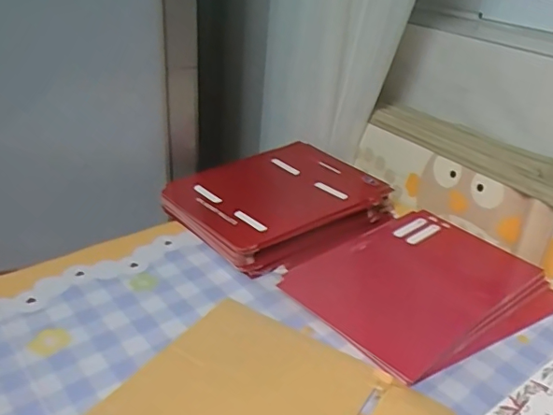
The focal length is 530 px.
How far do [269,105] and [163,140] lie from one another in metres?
0.251

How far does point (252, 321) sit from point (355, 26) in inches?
17.39

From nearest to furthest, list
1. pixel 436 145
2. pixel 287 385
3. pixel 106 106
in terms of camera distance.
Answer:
pixel 287 385, pixel 106 106, pixel 436 145

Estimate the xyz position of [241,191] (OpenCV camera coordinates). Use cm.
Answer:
(-4.8, -2.3, 72.9)

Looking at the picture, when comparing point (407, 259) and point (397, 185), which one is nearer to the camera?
point (407, 259)

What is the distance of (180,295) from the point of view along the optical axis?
0.568 metres

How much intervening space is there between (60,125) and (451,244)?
0.495 meters

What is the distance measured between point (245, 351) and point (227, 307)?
0.216ft

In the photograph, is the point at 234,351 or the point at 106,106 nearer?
the point at 234,351

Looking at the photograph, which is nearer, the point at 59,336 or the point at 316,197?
the point at 59,336

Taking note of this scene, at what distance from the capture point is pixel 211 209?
66.8cm

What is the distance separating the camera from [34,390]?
0.447 meters

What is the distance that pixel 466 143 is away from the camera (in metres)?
0.716

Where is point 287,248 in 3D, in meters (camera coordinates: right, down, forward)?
(0.013, 0.048, 0.620)

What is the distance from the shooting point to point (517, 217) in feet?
2.125

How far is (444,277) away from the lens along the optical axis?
0.702m

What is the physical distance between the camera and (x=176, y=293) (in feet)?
1.872

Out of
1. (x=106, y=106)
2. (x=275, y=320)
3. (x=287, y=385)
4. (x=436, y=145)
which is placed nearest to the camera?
(x=287, y=385)

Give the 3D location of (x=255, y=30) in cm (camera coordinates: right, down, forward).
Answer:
(-3.7, -31.0, 92.4)

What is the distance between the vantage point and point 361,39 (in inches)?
29.54

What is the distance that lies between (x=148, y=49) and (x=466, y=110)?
46.6 cm

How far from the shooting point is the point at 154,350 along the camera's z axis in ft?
1.641

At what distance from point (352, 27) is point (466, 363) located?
1.544 ft
